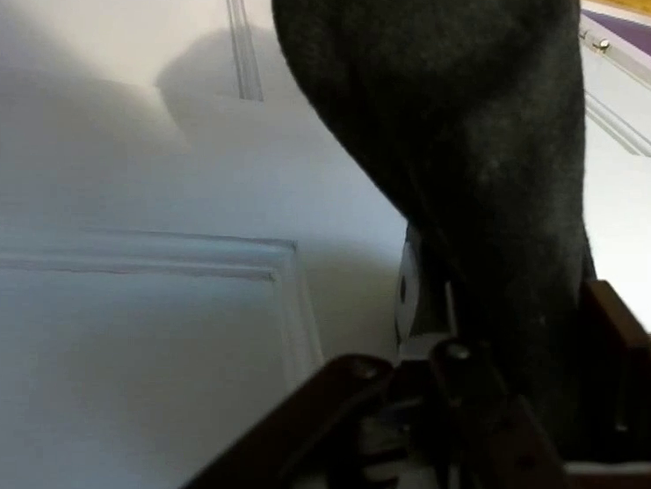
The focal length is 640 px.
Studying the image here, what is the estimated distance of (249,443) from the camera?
102 mm

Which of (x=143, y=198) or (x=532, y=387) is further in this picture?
(x=143, y=198)

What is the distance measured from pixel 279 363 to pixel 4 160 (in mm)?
188

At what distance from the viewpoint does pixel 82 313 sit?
0.29m

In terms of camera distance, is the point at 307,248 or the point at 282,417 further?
the point at 307,248

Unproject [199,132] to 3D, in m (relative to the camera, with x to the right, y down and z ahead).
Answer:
(-0.081, -0.074, 0.440)

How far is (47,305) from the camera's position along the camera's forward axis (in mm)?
296

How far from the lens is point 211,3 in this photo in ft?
2.49

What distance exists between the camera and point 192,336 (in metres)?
0.29

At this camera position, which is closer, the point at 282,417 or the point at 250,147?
the point at 282,417

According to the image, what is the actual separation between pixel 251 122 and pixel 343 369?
373 mm

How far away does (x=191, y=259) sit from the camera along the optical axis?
1.090ft

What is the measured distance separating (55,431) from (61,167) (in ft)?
0.55

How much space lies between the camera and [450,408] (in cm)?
10.1

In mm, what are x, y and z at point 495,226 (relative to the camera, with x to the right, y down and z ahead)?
(38, -4, 139)

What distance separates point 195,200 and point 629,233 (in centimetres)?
30.7

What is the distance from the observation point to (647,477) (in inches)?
3.50
